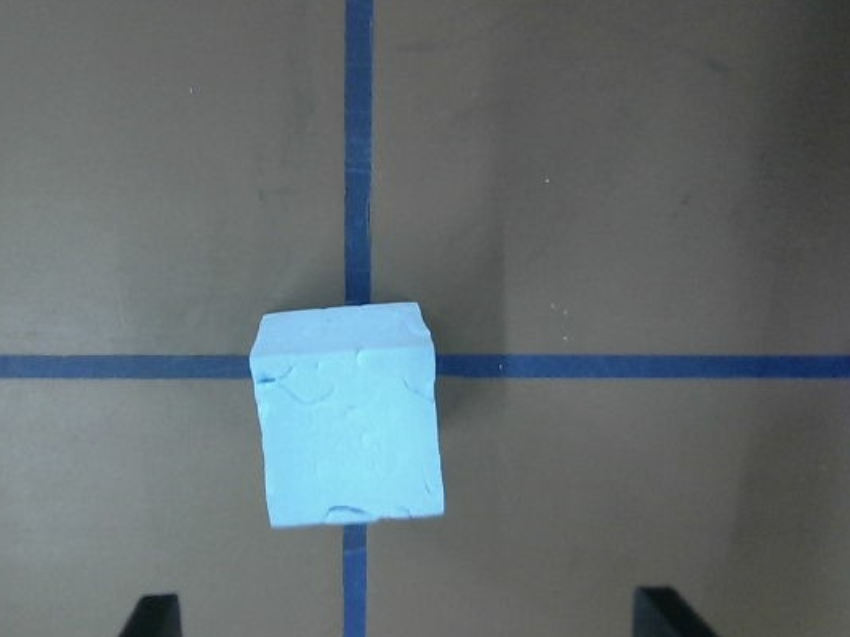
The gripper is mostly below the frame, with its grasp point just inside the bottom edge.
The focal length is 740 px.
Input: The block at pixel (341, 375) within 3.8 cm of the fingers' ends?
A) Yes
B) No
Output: B)
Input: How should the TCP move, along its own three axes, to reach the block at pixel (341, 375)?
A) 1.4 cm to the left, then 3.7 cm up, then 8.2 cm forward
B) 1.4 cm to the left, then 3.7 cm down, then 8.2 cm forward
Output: A)
